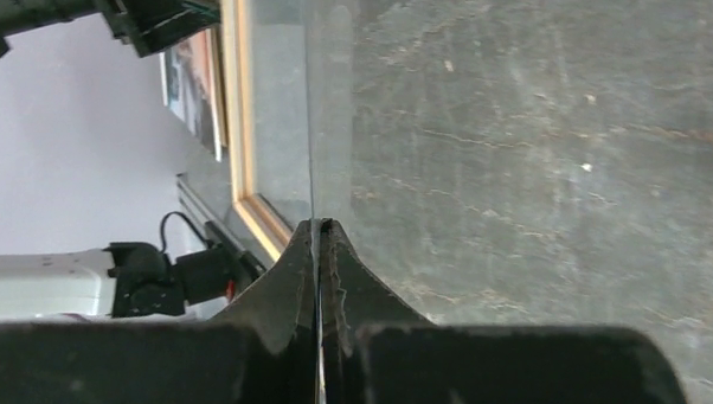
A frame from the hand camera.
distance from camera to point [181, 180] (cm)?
86.9 centimetres
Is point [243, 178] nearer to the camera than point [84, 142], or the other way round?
Point [243, 178]
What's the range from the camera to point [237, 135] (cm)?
48.9 centimetres
